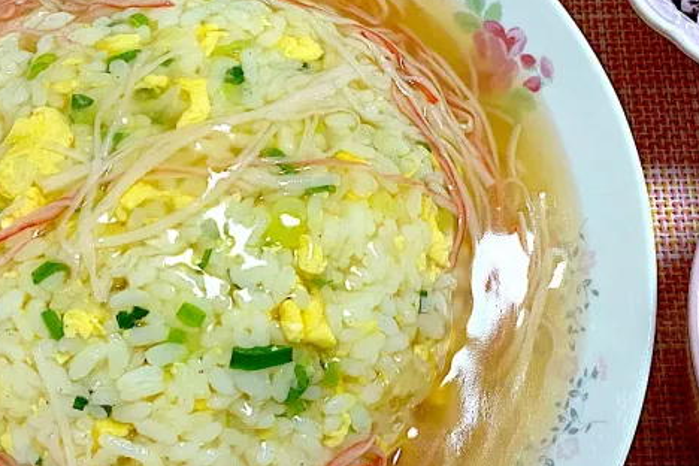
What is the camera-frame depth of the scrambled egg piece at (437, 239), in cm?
29.3
